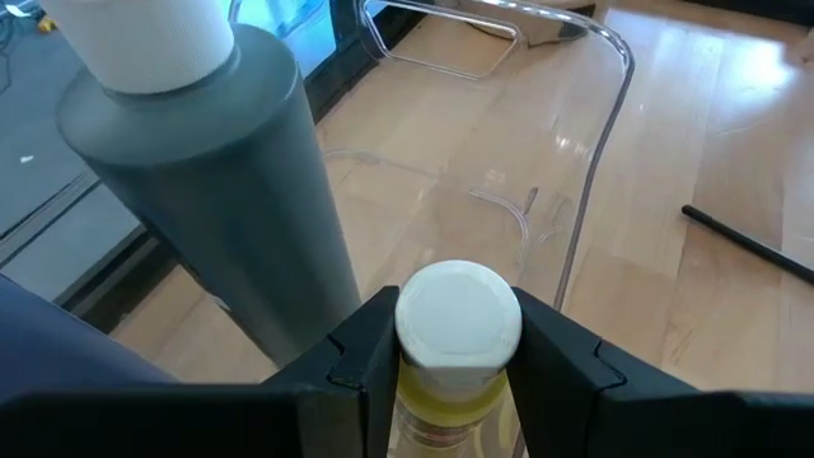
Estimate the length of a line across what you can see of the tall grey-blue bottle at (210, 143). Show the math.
Actual size ≈ 4.7 cm
Opposite edges: (136, 215), (295, 63)
Size in the image = sqrt((295 - 136)^2 + (215 - 63)^2) = 220 px
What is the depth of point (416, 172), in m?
0.258
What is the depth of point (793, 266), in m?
0.214
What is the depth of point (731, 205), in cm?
24.1
